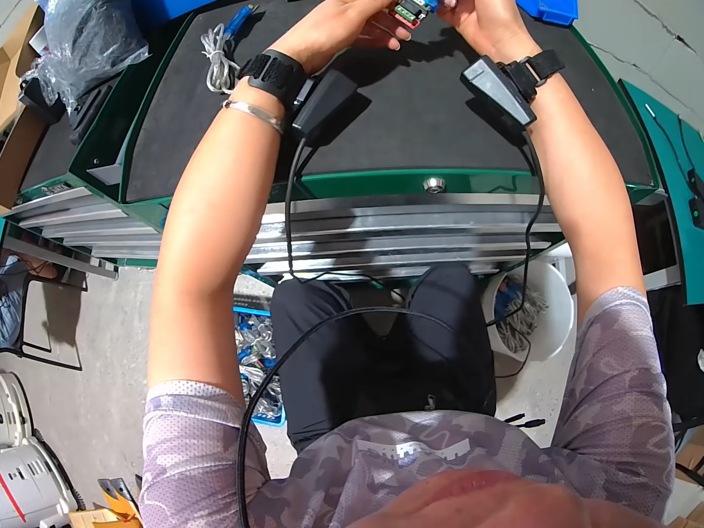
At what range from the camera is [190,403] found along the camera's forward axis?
164 millimetres

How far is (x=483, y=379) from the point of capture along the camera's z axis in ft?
1.52

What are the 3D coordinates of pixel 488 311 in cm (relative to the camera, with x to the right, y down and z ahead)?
(37.8, 13.0, 76.9)

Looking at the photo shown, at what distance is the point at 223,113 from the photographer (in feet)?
0.67

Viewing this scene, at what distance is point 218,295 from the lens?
0.22m

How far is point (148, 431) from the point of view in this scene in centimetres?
15.2

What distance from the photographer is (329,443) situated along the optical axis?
10.26 inches

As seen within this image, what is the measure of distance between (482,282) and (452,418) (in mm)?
736

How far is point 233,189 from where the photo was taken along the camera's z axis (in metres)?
0.20

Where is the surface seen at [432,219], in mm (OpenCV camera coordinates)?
(111, -61, 403)

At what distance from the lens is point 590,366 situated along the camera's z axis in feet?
0.60

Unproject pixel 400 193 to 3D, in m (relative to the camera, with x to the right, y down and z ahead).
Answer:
(0.051, -0.074, 0.308)

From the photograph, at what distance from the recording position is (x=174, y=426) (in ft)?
0.50
